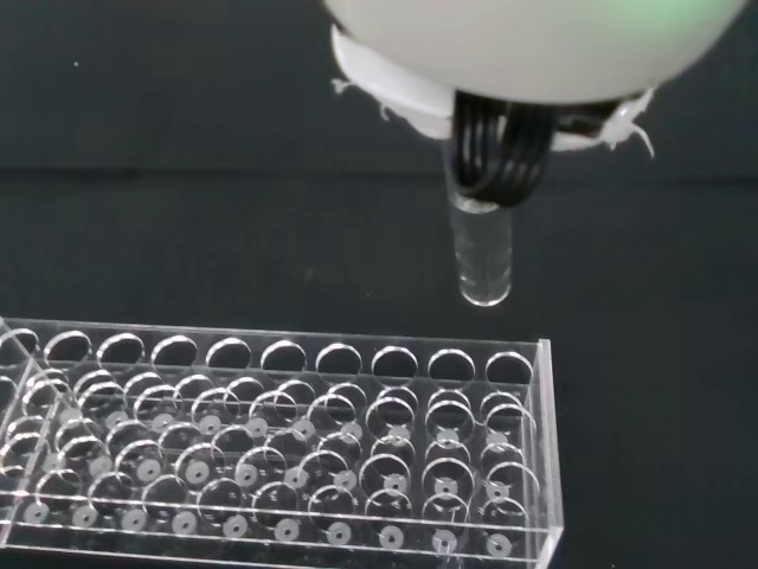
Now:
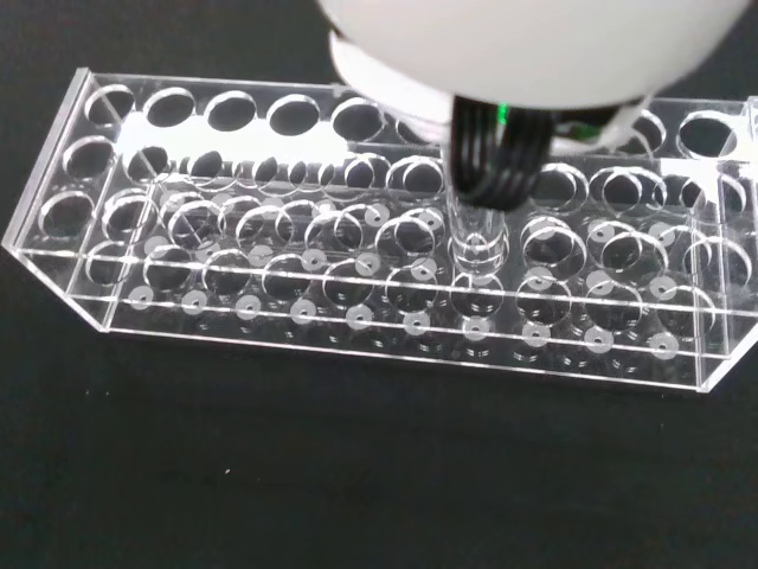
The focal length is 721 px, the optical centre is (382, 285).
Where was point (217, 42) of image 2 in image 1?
[124, 272]
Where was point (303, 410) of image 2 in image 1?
out of view
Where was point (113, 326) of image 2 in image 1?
[8, 543]
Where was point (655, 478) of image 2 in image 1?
out of view
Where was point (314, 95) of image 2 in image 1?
[195, 337]
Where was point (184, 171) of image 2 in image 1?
[82, 395]
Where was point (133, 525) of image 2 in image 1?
out of view
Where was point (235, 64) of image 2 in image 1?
[138, 293]
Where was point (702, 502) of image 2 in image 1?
out of view
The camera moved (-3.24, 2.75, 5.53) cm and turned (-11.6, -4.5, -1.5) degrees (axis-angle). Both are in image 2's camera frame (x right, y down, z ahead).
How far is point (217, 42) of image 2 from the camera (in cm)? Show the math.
Match in image 1: (124, 272)
Lens distortion: small
Corrected for the turn = (124, 272) rotated by (11.6, 4.5, 1.5) degrees = (183, 119)
Disparity in y = 119 - 42 = 77 px
Pixels from centre = 119 - 285 = -166 px
Depth = (focal length * move down - pixels from centre * move ahead) / disparity = (721 * 2.75 - (-166) * 5.53) / 77 = (1982.75 - (-917.98)) / 77 = 2900.73 / 77 = 37.7 cm
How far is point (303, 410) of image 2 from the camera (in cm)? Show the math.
Match in image 1: out of view, so can't triangulate
Depth ~ 28.5 cm
